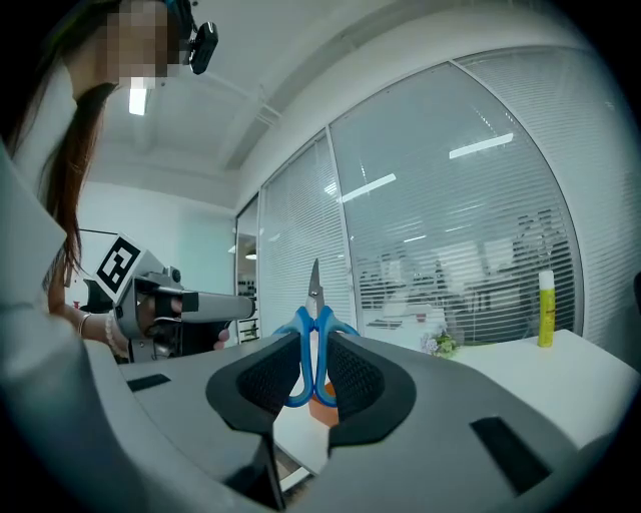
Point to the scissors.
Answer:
(313, 336)

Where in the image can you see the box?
(323,407)

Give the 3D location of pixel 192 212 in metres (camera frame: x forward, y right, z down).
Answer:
(1.730, -1.817, -0.622)

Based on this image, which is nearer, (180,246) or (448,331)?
(448,331)

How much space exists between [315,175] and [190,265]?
1.913 m

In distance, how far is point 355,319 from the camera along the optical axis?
73.1cm

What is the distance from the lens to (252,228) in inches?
69.80

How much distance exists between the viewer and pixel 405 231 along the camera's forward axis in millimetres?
626

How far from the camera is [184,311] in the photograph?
0.116 m

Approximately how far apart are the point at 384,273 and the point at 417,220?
281mm

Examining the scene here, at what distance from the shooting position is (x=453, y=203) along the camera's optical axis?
0.487 m

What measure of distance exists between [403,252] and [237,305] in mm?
666

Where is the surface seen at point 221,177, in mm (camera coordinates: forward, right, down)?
(2098, -1651, -1319)

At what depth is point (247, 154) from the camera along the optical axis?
2.110m

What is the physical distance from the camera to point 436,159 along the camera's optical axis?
1.720 ft

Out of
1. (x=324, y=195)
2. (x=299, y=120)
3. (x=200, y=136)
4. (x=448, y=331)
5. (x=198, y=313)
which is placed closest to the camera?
(x=198, y=313)

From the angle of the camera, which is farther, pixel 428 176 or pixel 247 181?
pixel 247 181

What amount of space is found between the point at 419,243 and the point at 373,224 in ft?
0.798

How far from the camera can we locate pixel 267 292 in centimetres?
131.6
